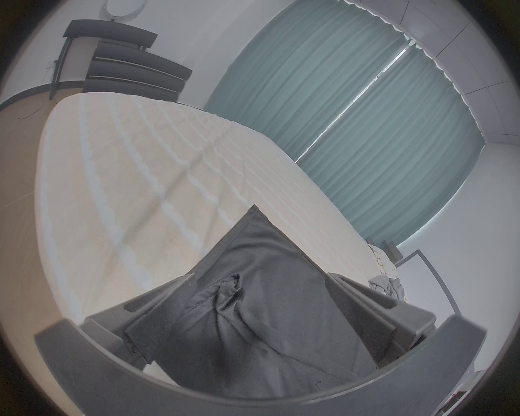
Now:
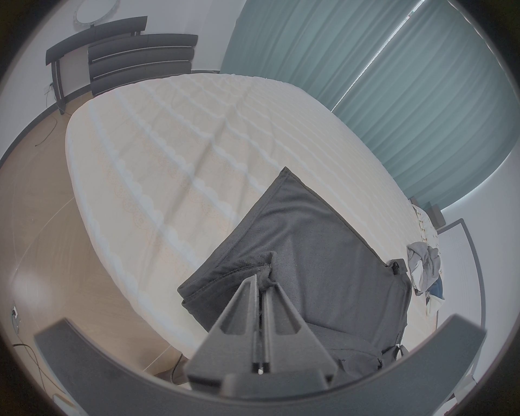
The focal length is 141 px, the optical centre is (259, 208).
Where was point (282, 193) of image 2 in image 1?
[250, 229]
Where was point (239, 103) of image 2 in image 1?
[217, 141]
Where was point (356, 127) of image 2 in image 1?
[316, 177]
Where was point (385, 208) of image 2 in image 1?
[344, 248]
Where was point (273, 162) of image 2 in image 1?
[242, 200]
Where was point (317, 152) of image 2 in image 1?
[282, 196]
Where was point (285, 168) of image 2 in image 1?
[254, 206]
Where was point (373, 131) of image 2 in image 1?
[332, 181]
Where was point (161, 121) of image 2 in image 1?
[141, 138]
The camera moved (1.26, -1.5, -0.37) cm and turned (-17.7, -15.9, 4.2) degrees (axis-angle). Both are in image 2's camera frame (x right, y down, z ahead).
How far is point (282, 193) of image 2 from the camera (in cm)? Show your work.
Same point in image 1: (250, 229)
Lens distortion: small
Corrected for the turn = (250, 229) rotated by (17.7, 15.9, -4.2) degrees = (290, 184)
Shift in y = 184 - 193 = -9 px, too small to triangulate
Depth by eye: about 24.7 cm
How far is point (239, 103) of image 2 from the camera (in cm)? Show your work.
Same point in image 1: (217, 141)
Lens distortion: too large to triangulate
Depth by eye: about 36.1 cm
